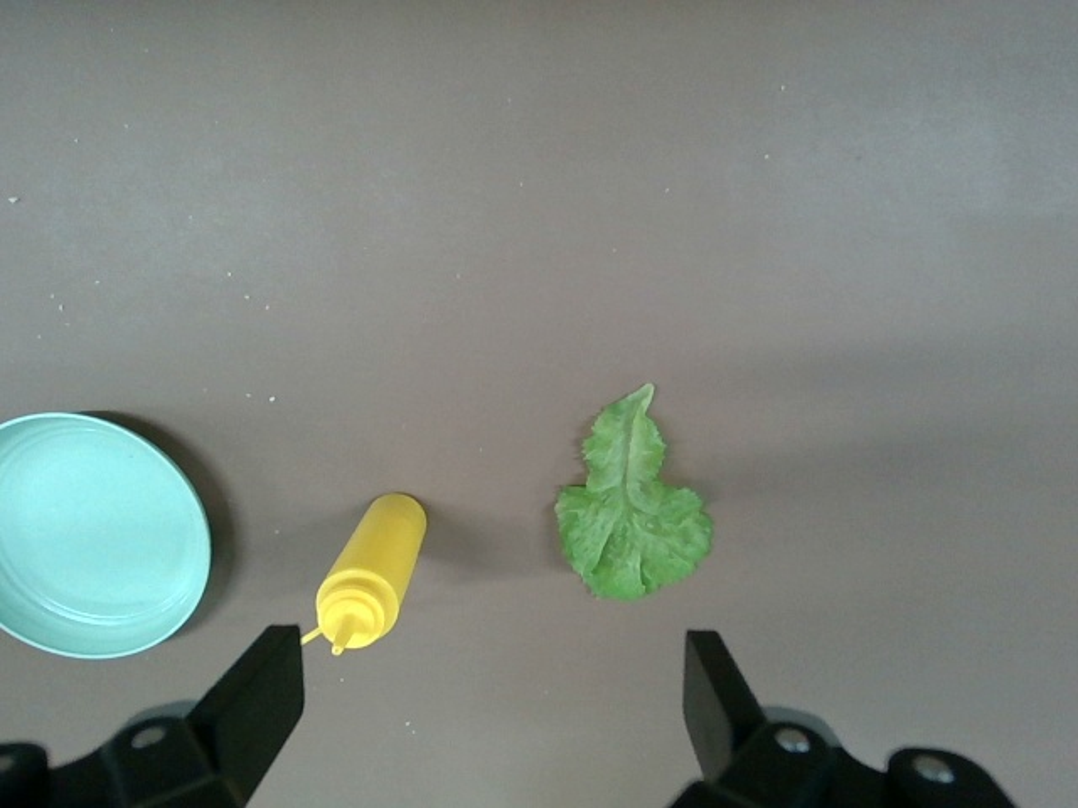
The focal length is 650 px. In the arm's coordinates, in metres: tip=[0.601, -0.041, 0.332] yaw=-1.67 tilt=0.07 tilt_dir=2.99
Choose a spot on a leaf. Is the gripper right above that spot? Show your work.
Leaf: pixel (634, 531)
Spot straight below the gripper: (525, 405)
Offset right in the picture ≈ 0.081 m
Offset up in the picture ≈ -0.097 m
Picture right, in the arm's axes = (cos(yaw), sin(yaw)) = (cos(-1.67), sin(-1.67)) = (-0.099, -0.995)
Picture up, in the arm's axes = (-sin(yaw), cos(yaw)) = (0.995, -0.099)
Move = offset right * picture right + offset up * picture up = 0.081 * (-0.099, -0.995) + (-0.097) * (0.995, -0.099) = (-0.105, -0.071) m
New position = tip + move = (0.601, -0.041) + (-0.105, -0.071) = (0.496, -0.112) m
Length of the move = sqrt((-0.105)^2 + (-0.071)^2) = 0.127 m
Lined up (within 0.02 m)? 0.127 >= 0.02, so no
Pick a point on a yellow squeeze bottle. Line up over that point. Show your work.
Yellow squeeze bottle: pixel (361, 593)
Spot straight below the gripper: (525, 405)
Offset right in the picture ≈ -0.091 m
Offset up in the picture ≈ -0.077 m
Picture right, in the arm's axes = (cos(yaw), sin(yaw)) = (cos(-1.67), sin(-1.67)) = (-0.099, -0.995)
Picture up, in the arm's axes = (-sin(yaw), cos(yaw)) = (0.995, -0.099)
Move = offset right * picture right + offset up * picture up = -0.091 * (-0.099, -0.995) + (-0.077) * (0.995, -0.099) = (-0.068, 0.098) m
New position = tip + move = (0.601, -0.041) + (-0.068, 0.098) = (0.533, 0.057) m
Length of the move = sqrt((-0.068)^2 + 0.098^2) = 0.119 m
Lined up to begin with (within 0.02 m)? 0.119 >= 0.02, so no
